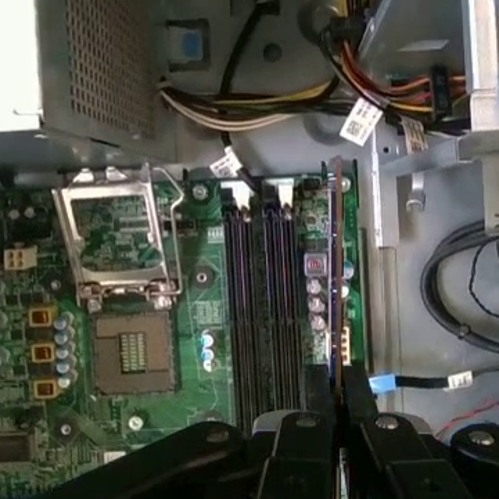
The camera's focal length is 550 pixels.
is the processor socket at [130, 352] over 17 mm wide Yes.
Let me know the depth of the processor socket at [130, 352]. About 280 mm.
